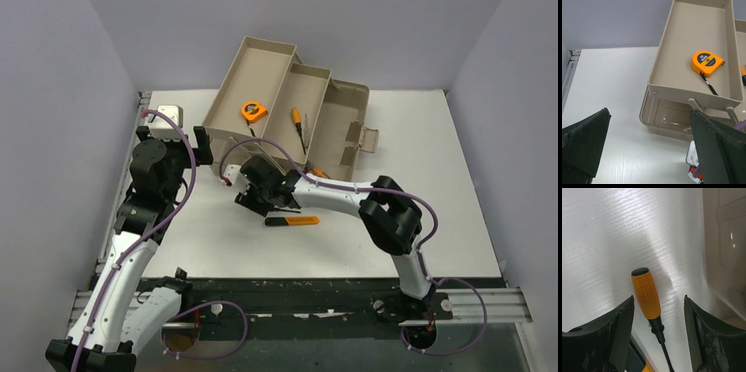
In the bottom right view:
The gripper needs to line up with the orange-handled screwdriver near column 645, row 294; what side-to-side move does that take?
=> 1.3 cm left
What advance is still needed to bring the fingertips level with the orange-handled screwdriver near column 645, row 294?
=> 0.6 cm
